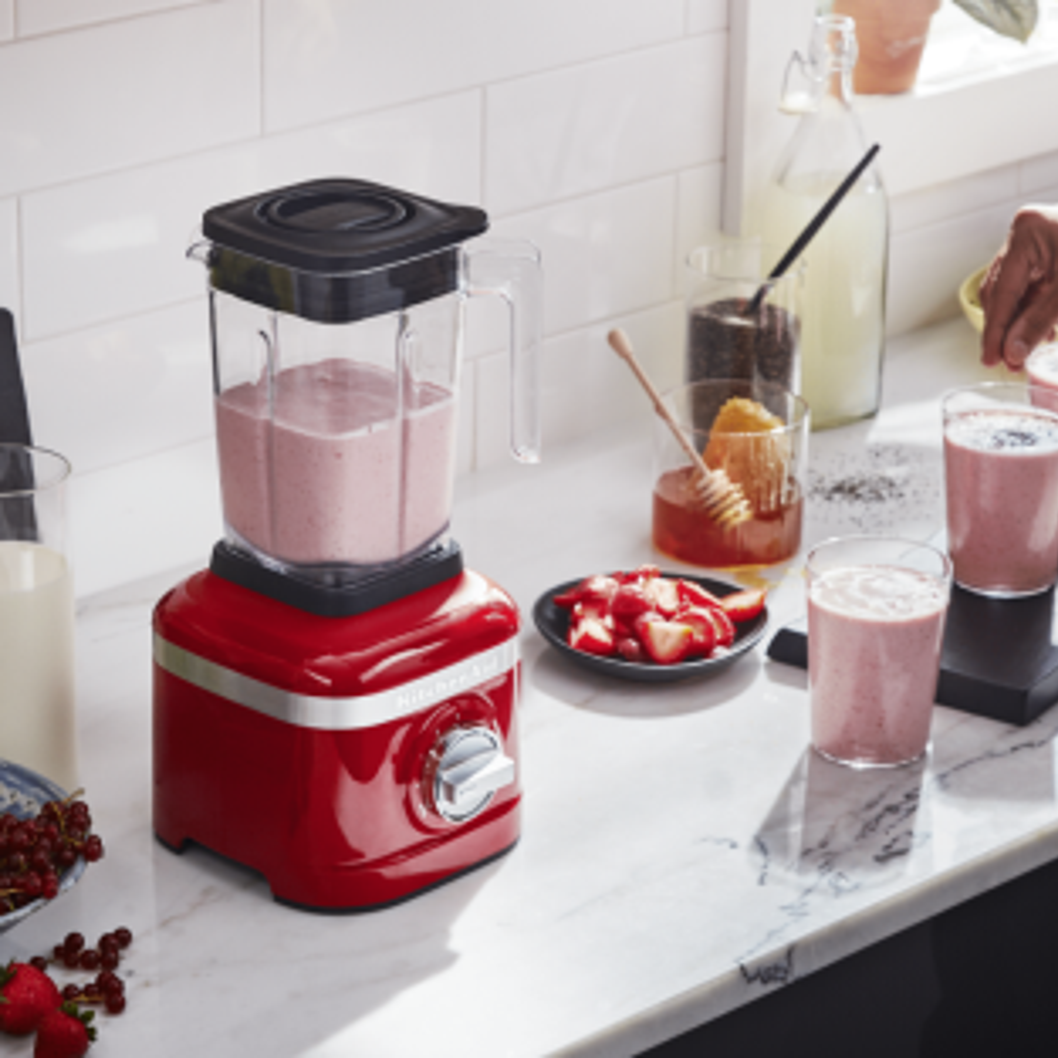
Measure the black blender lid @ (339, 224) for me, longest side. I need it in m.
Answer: 0.14 m.
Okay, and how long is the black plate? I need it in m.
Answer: 0.14 m.
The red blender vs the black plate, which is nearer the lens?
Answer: The red blender.
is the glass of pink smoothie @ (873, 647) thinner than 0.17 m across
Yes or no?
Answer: Yes.
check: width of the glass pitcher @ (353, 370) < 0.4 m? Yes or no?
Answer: Yes.
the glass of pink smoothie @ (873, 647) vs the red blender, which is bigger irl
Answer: The red blender.
